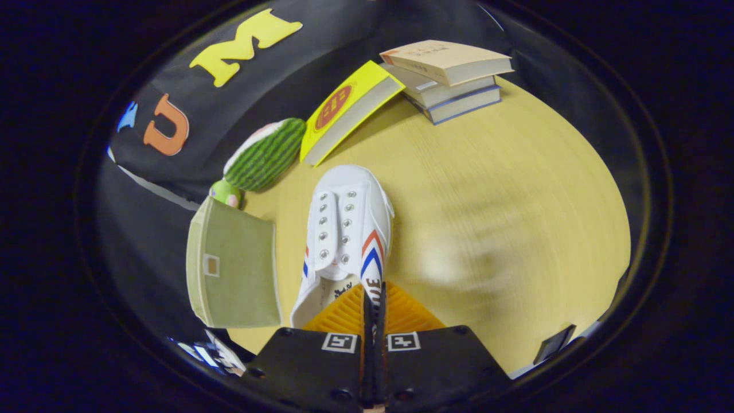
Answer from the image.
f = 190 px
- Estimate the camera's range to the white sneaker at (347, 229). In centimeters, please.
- ~15.9 centimetres.
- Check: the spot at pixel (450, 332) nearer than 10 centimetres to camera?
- Yes.
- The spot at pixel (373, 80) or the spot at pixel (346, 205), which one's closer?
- The spot at pixel (346, 205).
